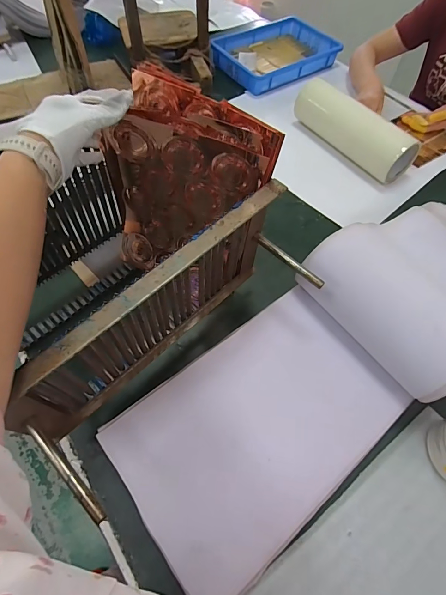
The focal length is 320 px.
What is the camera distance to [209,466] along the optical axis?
445mm

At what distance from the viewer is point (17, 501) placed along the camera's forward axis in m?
0.196

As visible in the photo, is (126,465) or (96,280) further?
(96,280)

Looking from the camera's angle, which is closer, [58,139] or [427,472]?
[58,139]

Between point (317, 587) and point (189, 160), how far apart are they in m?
0.557

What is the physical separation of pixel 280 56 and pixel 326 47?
0.472ft

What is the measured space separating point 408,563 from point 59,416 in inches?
18.75

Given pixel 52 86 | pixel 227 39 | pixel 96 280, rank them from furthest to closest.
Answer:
pixel 227 39 > pixel 52 86 > pixel 96 280

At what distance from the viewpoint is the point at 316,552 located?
40.9 cm

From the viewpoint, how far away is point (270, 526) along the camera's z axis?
1.337ft

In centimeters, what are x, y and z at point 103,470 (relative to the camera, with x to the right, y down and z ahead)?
(-16.9, 24.5, 45.6)

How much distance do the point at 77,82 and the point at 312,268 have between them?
2.426ft

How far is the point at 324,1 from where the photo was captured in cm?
188.4

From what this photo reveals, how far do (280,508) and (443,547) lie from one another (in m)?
0.217

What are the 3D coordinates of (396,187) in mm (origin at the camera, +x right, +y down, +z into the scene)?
(409, -258, 760)

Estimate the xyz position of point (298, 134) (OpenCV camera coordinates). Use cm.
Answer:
(20.0, -43.5, 86.2)

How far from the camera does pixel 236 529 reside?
0.408m

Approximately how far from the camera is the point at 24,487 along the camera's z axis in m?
0.200

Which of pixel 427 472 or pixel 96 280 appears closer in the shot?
pixel 427 472

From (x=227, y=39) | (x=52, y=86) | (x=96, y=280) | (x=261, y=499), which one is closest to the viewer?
(x=261, y=499)

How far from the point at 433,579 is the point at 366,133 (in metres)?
0.802

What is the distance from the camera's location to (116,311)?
30.5cm

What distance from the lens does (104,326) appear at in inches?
11.68
